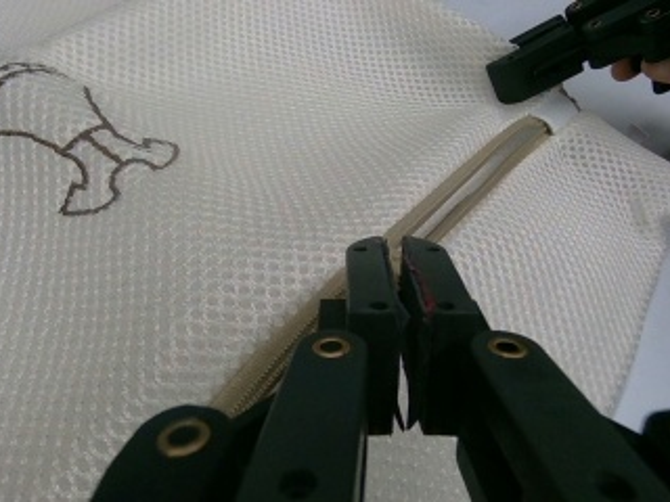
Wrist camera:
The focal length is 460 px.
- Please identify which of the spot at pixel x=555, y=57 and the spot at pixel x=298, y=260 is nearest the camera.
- the spot at pixel x=298, y=260
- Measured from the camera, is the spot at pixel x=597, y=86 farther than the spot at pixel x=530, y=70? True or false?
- true
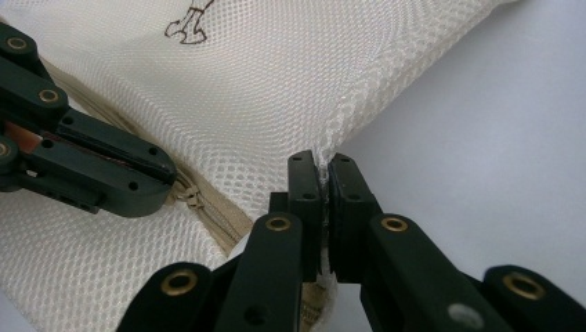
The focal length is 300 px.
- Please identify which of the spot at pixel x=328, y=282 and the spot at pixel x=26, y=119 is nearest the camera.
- the spot at pixel x=328, y=282
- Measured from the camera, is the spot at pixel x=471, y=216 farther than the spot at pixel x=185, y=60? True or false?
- false
